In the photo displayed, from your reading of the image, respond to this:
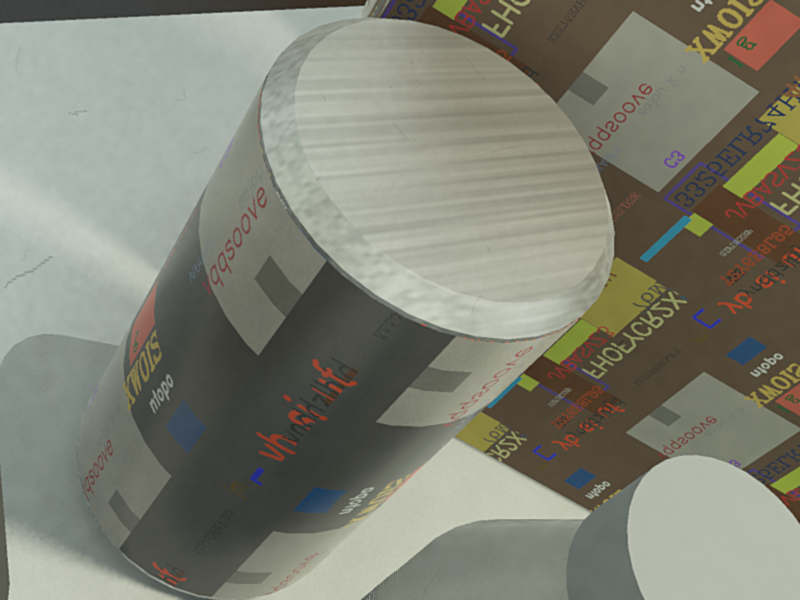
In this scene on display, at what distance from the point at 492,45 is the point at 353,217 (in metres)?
0.071

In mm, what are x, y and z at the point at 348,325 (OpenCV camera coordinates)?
(-8, 4, 183)

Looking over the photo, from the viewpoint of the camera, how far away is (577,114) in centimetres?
23.9

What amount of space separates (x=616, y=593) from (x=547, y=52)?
0.403ft

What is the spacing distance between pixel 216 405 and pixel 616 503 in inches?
3.49

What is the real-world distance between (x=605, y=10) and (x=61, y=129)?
162 mm

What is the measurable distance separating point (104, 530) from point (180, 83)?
144mm

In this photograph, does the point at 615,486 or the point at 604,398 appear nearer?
the point at 604,398

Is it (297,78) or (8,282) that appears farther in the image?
(8,282)

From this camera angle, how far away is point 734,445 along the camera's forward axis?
295 millimetres

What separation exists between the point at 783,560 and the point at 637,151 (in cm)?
11.2

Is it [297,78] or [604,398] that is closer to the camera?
[297,78]

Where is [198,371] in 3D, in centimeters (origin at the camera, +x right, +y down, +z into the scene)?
(-3.5, 1.3, 21.1)

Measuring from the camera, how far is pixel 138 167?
32.5cm

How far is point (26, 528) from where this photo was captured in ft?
0.844

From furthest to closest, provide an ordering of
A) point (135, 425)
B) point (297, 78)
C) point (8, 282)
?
point (8, 282)
point (135, 425)
point (297, 78)

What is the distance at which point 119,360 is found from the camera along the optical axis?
0.245 metres

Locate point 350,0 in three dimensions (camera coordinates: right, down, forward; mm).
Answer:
(-66, -401, 1613)

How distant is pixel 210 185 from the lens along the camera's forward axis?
8.18 inches

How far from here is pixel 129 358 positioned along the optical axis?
0.778 feet

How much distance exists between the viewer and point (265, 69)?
1.210ft

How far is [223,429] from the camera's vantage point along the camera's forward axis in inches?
8.44

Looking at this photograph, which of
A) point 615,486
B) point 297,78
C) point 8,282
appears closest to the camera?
point 297,78
